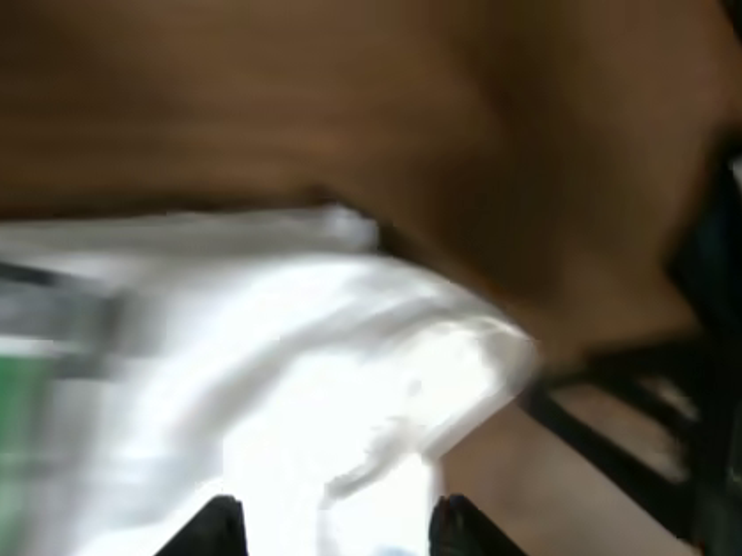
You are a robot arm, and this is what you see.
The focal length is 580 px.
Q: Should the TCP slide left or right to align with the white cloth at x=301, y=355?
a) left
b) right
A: a)
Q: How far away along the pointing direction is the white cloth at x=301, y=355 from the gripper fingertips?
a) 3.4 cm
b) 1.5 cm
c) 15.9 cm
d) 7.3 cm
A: c)
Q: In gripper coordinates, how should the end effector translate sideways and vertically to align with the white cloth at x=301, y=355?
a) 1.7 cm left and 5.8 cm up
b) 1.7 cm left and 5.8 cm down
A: b)
